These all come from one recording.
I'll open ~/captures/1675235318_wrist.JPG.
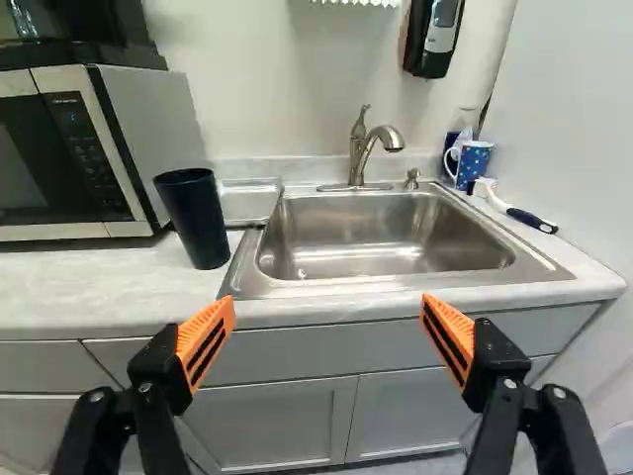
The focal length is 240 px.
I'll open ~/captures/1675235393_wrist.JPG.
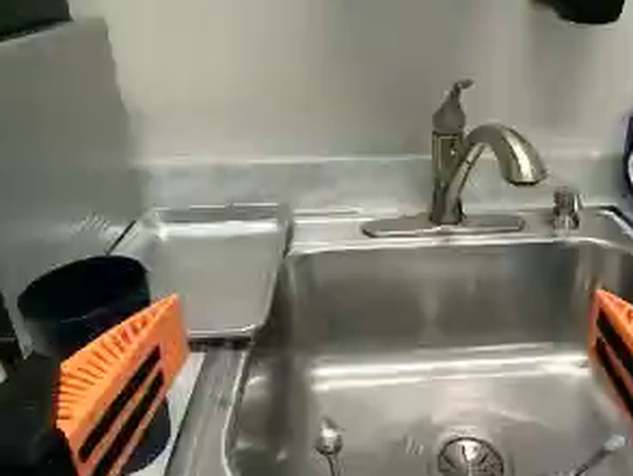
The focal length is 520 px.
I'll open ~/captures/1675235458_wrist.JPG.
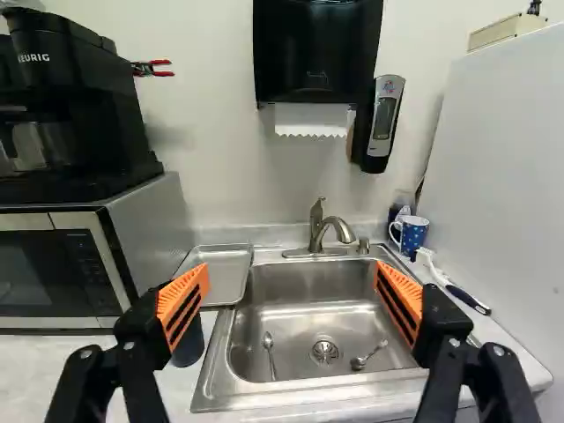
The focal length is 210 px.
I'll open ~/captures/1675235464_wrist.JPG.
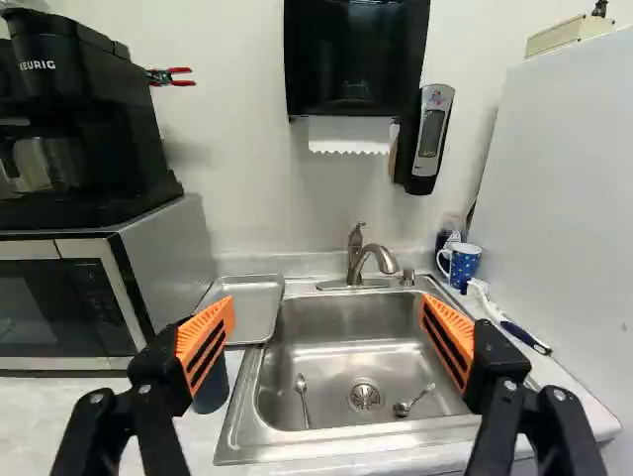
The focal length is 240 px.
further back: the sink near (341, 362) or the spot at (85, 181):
sink near (341, 362)
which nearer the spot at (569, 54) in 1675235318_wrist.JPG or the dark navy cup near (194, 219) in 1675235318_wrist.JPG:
dark navy cup near (194, 219) in 1675235318_wrist.JPG
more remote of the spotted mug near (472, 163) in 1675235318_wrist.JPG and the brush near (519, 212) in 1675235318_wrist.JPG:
spotted mug
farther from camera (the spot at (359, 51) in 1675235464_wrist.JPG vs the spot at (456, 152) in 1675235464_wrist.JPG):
spot at (456, 152) in 1675235464_wrist.JPG
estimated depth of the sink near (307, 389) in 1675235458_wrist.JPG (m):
0.399
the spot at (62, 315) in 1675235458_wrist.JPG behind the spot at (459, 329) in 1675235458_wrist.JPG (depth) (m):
0.352
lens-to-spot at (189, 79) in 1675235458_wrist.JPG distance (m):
0.659
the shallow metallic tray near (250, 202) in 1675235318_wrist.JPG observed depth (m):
0.687
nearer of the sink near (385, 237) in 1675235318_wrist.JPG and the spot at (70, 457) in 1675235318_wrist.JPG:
spot at (70, 457) in 1675235318_wrist.JPG
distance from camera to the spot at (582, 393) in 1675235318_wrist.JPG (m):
0.476
